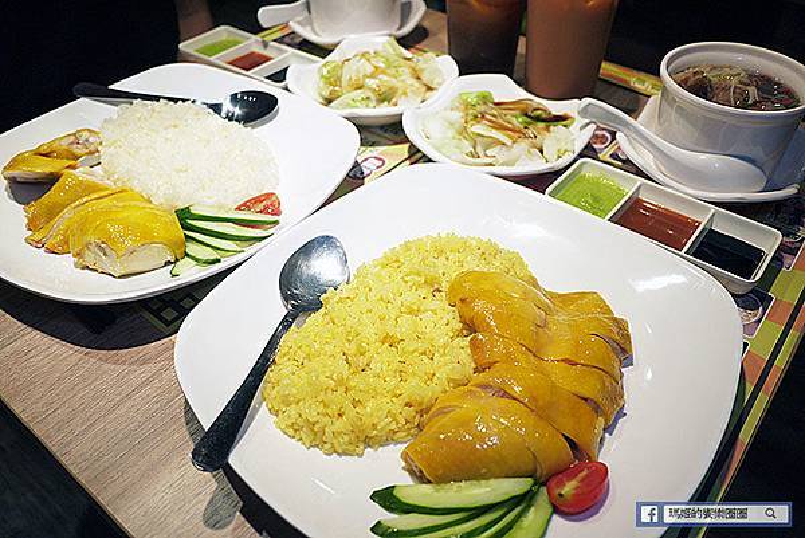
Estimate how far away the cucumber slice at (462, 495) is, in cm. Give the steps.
Opposite edges: (370, 497), (535, 486)
Physical span ≈ 6.9 cm
Apparent span = √((535 - 370)² + (497 - 486)²) = 165 px
Focal length ≈ 510 px
Depth = focal length × physical span / apparent span = 510 × 6.9 / 165 = 21.3 cm
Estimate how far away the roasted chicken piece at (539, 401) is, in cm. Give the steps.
Opposite edges: (477, 374), (597, 454)
Physical span ≈ 6.4 cm
Apparent span = √((597 - 477)² + (454 - 374)²) = 144 px
Depth = focal length × physical span / apparent span = 510 × 6.4 / 144 = 22.7 cm
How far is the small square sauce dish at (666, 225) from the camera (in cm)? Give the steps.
Opposite edges: (572, 165), (767, 269)
Physical span ≈ 14.8 cm
Apparent span = √((767 - 572)² + (269 - 165)²) = 221 px
Depth = focal length × physical span / apparent span = 510 × 14.8 / 221 = 34.2 cm
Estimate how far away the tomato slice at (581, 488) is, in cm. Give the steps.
Opposite edges: (546, 487), (608, 487)
Physical span ≈ 2.6 cm
Apparent span = 608 - 546 = 62 px
Depth = focal length × physical span / apparent span = 510 × 2.6 / 62 = 21.4 cm
